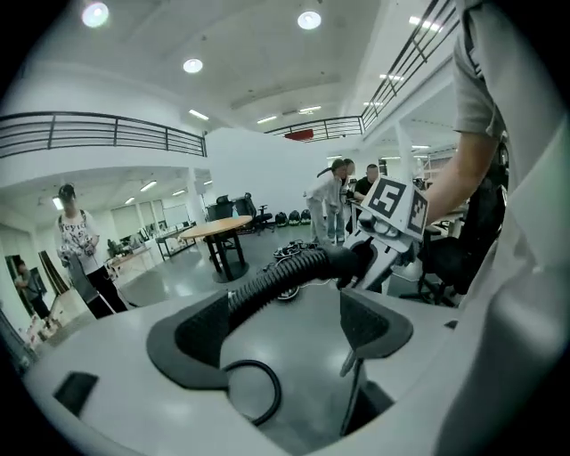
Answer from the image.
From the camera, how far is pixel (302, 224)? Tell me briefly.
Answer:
Roughly 3.96 meters.
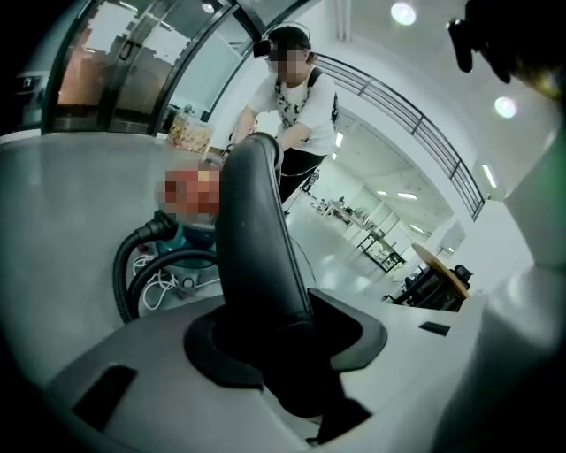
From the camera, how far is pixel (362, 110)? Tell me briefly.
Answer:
Roughly 2.18 meters.
